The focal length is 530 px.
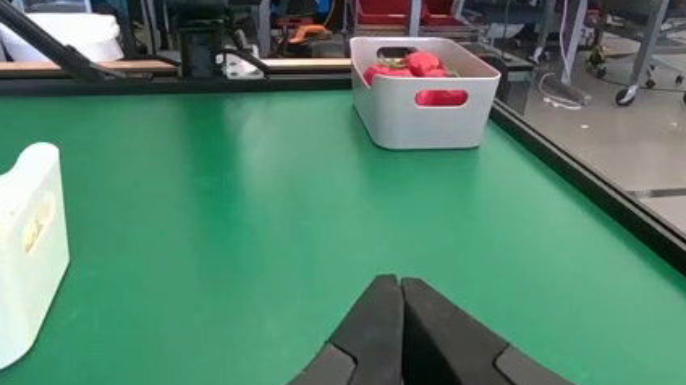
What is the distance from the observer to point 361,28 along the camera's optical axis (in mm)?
3762

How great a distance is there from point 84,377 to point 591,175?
455 mm

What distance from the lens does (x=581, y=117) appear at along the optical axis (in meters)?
3.257

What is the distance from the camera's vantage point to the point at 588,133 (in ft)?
9.842

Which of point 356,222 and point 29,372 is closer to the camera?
point 29,372

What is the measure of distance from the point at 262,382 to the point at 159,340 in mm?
71

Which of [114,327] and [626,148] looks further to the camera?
[626,148]

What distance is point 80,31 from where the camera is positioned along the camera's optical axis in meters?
2.195

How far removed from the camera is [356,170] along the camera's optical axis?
522 mm

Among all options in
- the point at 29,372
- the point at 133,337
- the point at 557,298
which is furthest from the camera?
the point at 557,298

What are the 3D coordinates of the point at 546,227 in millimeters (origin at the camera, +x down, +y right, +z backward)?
(30, 172, -440)

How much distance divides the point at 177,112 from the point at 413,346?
615 mm

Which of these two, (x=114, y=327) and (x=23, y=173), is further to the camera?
(x=23, y=173)

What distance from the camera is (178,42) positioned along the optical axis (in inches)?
27.70

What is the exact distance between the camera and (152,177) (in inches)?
19.45

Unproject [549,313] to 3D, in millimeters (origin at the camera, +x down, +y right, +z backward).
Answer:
(80, 136, -341)

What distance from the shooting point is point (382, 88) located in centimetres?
53.6

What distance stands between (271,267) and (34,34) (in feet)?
1.625

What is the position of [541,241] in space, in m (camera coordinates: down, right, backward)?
(0.040, 0.160, -0.419)

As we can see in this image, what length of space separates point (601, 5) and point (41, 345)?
4.189 metres

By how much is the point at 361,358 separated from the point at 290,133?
0.546 m

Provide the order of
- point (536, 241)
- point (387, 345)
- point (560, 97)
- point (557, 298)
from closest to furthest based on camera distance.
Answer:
1. point (387, 345)
2. point (557, 298)
3. point (536, 241)
4. point (560, 97)

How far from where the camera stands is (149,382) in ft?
0.913
